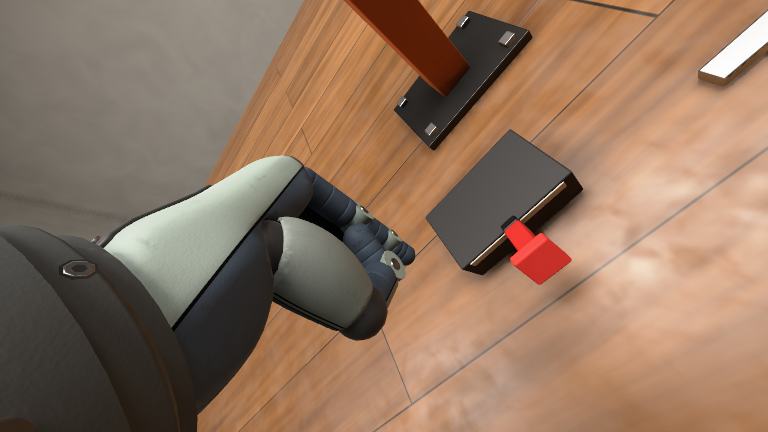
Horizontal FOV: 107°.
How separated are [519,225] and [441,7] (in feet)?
1.493

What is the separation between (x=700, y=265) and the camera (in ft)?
0.672

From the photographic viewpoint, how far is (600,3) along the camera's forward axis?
307 mm

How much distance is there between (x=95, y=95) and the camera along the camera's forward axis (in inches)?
103.02

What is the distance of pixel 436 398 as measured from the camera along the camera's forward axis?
1.026 feet

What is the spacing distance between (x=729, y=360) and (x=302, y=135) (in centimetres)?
79.7

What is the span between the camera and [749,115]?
0.208 meters

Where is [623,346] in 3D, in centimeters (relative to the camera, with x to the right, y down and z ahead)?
(18.5, 10.1, 22.1)

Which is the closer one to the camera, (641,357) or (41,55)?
(641,357)

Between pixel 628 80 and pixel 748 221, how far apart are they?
15.1cm

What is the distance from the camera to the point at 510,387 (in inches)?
10.49

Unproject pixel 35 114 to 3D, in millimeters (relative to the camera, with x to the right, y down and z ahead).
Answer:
(-3106, -905, 2549)

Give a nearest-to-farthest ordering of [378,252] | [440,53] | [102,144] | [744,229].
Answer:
1. [378,252]
2. [744,229]
3. [440,53]
4. [102,144]

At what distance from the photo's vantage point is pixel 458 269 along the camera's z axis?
0.337 m

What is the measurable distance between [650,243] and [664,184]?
5.0 centimetres

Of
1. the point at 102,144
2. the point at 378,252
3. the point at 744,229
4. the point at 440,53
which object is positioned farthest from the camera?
the point at 102,144

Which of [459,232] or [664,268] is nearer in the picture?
[664,268]

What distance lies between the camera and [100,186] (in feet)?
10.279

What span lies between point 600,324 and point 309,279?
262 mm

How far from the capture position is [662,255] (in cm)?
22.0

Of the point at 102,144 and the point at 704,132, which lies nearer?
the point at 704,132

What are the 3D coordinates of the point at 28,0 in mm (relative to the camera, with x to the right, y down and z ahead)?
(-2637, -1598, 2121)

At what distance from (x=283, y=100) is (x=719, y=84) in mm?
998
